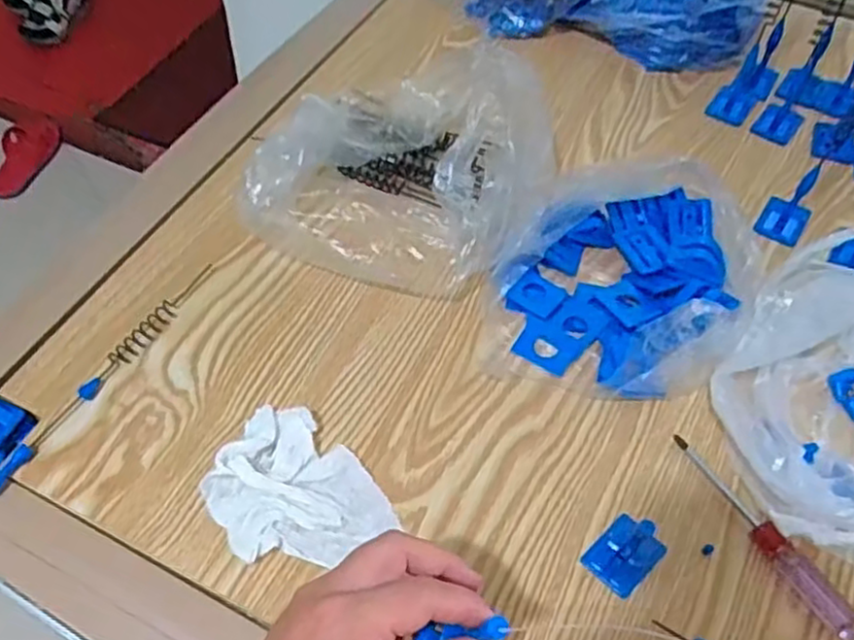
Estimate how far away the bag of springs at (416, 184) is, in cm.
53.9
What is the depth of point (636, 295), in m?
0.500
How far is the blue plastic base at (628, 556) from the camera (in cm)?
42.4
